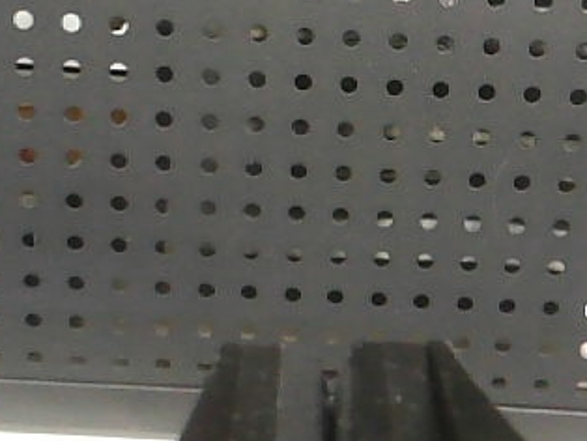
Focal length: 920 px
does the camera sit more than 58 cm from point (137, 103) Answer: No
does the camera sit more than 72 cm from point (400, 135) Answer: No
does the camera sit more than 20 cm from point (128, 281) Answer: Yes
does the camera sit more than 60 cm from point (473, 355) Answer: No
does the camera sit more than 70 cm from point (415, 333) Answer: No
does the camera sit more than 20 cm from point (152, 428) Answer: Yes
